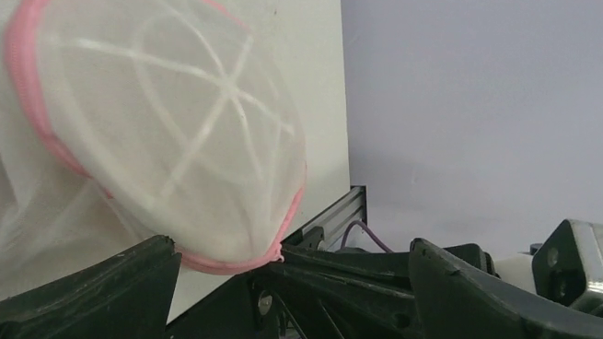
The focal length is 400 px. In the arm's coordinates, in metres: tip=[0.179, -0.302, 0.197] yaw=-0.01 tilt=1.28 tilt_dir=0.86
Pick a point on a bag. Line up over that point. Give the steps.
Bag: at (121, 136)
Going straight down, the gripper lands at: (197, 235)
Offset right in the image ≈ -0.022 m
Offset up in the image ≈ 0.041 m
Image right, in the arm's axes = (cos(yaw), sin(yaw)) = (cos(-0.01), sin(-0.01)) = (1.000, -0.010)
Image up, in the arm's axes = (-sin(yaw), cos(yaw)) = (0.010, 1.000)
Move = offset right × image right + offset up × image up = -0.022 × (1.000, -0.010) + 0.041 × (0.010, 1.000) = (-0.022, 0.041) m
New position = tip + move = (0.179, -0.302) + (-0.022, 0.041) = (0.157, -0.261) m
Length of the move = √((-0.022)² + 0.041²) = 0.047 m
Lined up already (within 0.02 m)? 0.047 ≥ 0.02, so no
